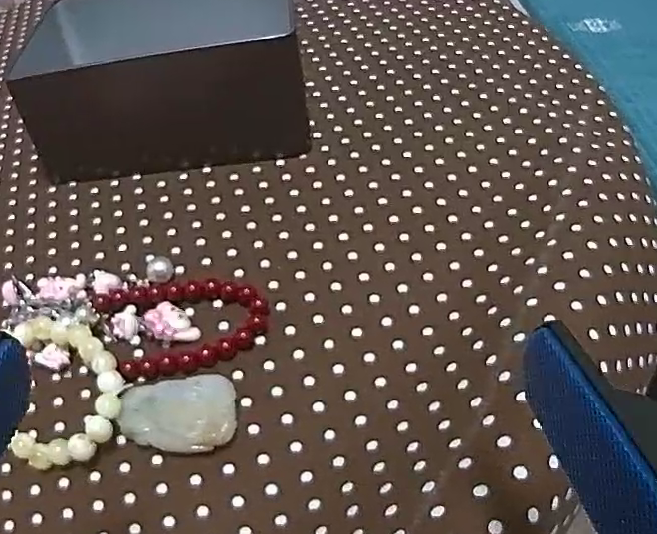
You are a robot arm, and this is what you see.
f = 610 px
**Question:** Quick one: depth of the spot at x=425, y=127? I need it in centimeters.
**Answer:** Around 30.9 cm.

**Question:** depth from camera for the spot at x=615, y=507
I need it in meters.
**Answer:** Around 0.080 m.

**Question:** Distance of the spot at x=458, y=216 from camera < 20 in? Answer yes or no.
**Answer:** Yes.

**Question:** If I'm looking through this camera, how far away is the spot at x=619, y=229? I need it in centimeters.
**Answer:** Around 25.1 cm.

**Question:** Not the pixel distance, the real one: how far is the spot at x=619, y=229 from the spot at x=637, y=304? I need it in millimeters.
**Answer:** Around 40 mm.

